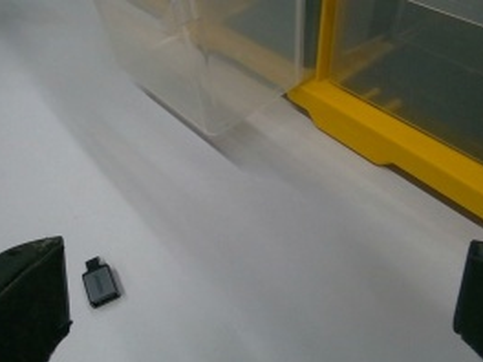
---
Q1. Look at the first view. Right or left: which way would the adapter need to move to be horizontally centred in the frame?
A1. Right

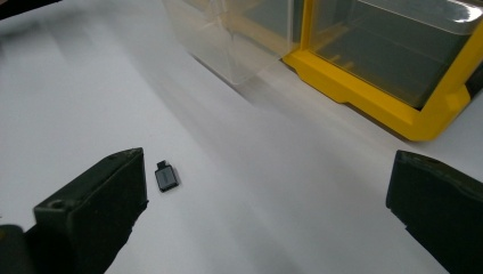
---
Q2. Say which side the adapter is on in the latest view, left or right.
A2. Left

